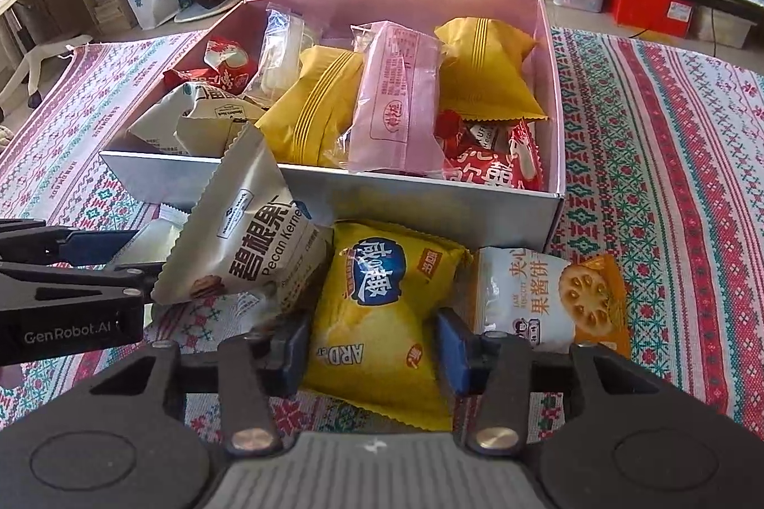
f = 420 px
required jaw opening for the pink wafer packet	3 cm.
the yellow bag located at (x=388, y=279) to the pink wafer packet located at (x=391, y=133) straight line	6 cm.
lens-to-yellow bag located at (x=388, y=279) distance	15 cm.
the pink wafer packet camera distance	16 cm.
